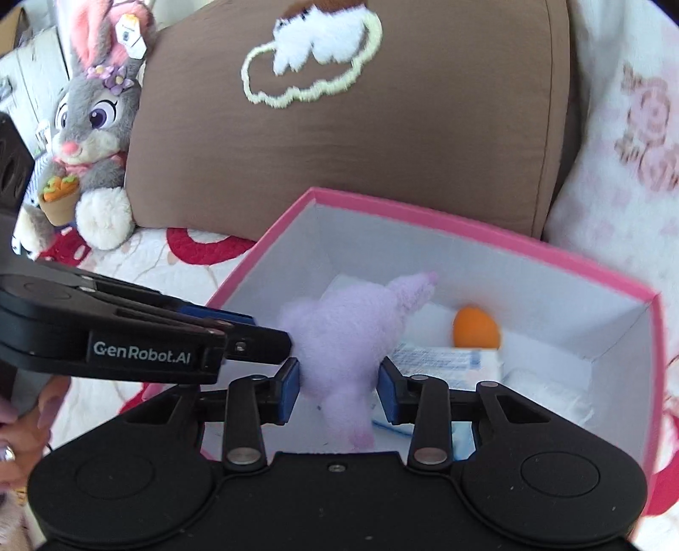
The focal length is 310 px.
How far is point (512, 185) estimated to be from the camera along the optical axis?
0.18 metres

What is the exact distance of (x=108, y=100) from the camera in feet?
1.16

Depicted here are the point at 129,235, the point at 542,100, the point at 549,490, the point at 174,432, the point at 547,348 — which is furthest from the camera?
the point at 129,235

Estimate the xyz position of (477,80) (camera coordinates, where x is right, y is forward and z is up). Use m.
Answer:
(0.086, 0.145, 0.129)

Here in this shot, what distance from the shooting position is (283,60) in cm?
20.5

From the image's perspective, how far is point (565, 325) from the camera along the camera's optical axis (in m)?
0.20

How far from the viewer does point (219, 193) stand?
0.34m

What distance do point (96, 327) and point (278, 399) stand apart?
59mm

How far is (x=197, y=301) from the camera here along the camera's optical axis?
13.60 inches

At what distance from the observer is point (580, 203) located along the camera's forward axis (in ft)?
0.57

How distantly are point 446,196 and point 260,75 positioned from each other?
0.19m

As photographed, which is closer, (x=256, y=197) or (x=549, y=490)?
(x=549, y=490)

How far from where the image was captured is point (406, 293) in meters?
0.14

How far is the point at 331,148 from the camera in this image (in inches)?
8.80

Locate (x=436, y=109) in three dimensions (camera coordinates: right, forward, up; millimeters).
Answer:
(64, 168, 117)

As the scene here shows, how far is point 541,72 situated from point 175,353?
0.24 metres

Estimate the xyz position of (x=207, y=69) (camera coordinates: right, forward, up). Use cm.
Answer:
(-14.4, 26.7, 25.2)

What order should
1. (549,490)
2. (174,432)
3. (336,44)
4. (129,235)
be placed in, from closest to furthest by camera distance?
(549,490) → (174,432) → (336,44) → (129,235)

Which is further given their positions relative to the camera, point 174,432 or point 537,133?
point 537,133

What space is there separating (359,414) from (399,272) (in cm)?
17.6

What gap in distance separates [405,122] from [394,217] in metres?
0.07

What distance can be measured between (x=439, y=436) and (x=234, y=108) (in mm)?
314

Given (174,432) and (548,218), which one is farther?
(548,218)
